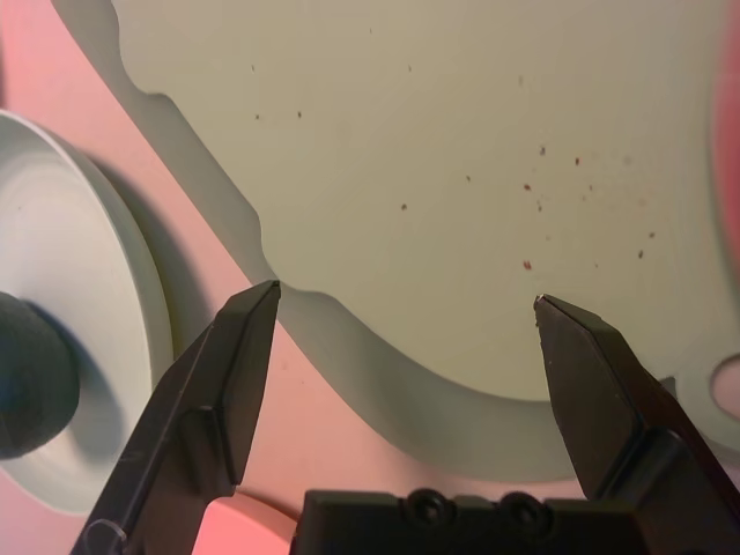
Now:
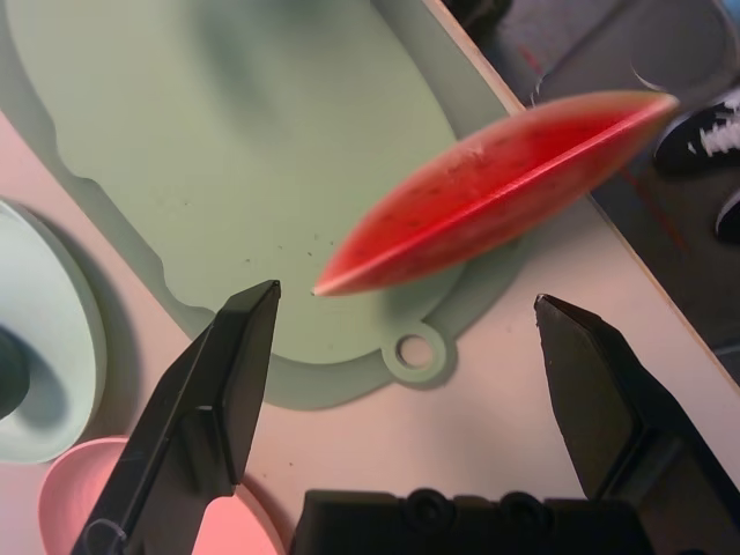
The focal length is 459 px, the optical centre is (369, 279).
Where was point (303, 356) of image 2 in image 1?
[496, 385]
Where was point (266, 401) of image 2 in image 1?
[418, 459]
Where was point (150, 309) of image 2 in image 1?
hidden
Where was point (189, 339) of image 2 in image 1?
[293, 344]
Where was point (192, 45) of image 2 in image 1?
out of view
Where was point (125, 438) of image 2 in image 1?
hidden
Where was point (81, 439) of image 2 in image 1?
hidden
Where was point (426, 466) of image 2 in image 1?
out of view
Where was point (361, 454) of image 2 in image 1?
out of view
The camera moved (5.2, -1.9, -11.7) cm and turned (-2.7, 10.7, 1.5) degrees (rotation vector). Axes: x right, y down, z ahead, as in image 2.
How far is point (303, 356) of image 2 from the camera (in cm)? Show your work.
In image 1: (496, 385)
Lens distortion: small
Without the rotation = (496, 385) rotated by (2.7, -10.7, -1.5) degrees = (409, 357)
Shift in x = 409 - 303 = 106 px
Pixels from centre = 409 - 369 = 40 px
Depth = (focal length · move right - pixels from centre · move ahead) / shift = (459 · 5.2 - 40 · (-11.7)) / 106 = (2386.8 - (-468)) / 106 = 2854.8 / 106 = 26.9 cm
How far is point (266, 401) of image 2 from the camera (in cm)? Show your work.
In image 1: (418, 459)
Lens distortion: small
Without the rotation = (418, 459) rotated by (2.7, -10.7, -1.5) degrees = (336, 434)
Shift in x = 336 - 266 = 70 px
Pixels from centre = 336 - 369 = -33 px
Depth = (focal length · move right - pixels from centre · move ahead) / shift = (459 · 5.2 - (-33) · (-11.7)) / 70 = (2386.8 - 386.1) / 70 = 2000.7 / 70 = 28.6 cm
